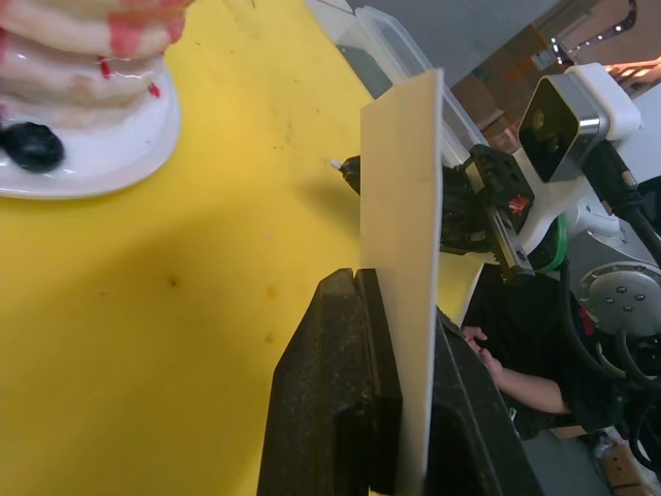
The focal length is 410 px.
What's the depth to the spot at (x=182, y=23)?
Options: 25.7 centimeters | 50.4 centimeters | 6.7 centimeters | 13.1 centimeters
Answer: 13.1 centimeters
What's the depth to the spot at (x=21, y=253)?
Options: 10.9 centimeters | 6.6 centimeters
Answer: 10.9 centimeters
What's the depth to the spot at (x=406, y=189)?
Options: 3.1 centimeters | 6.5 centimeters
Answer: 6.5 centimeters
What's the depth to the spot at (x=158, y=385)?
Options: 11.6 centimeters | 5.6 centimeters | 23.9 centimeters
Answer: 11.6 centimeters
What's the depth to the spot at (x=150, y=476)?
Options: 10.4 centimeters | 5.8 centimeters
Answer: 10.4 centimeters
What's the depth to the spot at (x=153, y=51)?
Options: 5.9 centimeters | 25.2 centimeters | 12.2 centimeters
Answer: 12.2 centimeters
